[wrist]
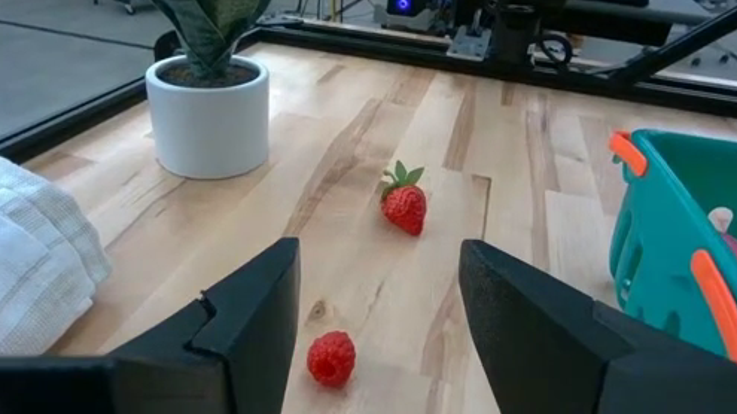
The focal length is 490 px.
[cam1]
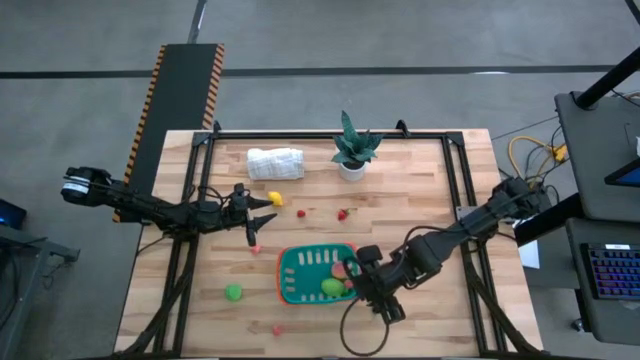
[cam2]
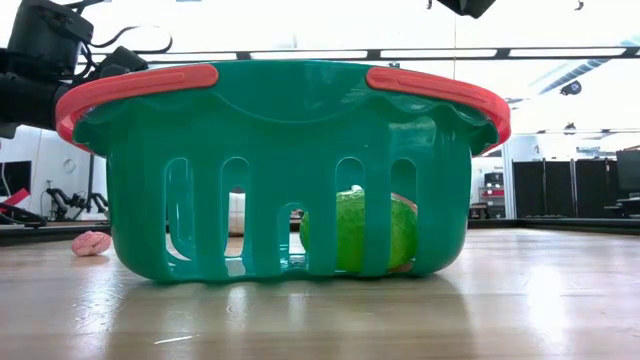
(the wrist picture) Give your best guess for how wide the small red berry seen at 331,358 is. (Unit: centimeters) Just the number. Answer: 2.5
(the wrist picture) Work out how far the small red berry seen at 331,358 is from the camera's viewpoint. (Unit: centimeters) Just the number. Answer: 25.3
